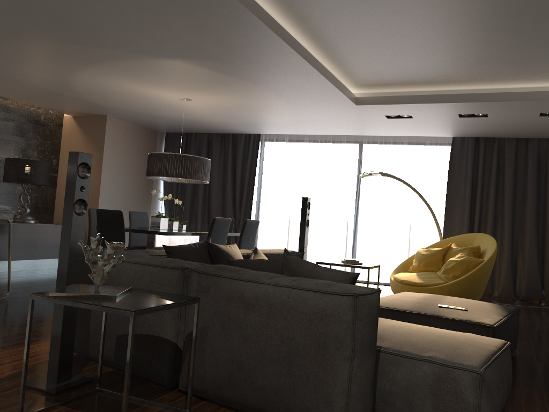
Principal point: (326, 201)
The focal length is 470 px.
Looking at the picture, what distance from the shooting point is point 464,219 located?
293 inches

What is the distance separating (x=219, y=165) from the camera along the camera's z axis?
8.91 metres

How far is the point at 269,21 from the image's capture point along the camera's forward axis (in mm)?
3770

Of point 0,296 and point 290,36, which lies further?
point 0,296

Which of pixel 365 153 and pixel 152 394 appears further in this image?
pixel 365 153

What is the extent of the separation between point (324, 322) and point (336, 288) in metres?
0.16

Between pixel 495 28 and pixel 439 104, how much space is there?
175 cm

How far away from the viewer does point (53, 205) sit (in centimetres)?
796

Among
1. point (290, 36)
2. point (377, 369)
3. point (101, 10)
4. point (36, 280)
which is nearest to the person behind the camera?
point (377, 369)

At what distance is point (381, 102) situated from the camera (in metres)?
5.86

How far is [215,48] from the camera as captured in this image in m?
4.30

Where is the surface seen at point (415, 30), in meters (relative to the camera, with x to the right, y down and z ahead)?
(0.77, -1.47, 4.06)

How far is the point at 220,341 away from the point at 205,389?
29 cm

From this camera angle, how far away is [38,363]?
2879 millimetres

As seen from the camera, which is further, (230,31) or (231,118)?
(231,118)

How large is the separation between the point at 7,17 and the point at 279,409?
3.91 meters

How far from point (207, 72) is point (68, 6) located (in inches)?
62.3

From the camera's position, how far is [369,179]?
833 centimetres

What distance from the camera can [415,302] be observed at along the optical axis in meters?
3.60

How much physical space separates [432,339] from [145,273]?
1.66 metres

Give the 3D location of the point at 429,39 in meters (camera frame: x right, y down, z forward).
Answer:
(0.93, -1.45, 4.24)

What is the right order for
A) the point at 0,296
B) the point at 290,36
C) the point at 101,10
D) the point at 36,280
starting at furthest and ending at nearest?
the point at 36,280, the point at 0,296, the point at 290,36, the point at 101,10

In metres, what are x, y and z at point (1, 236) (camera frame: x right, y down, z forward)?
(-4.45, 0.49, 6.46)
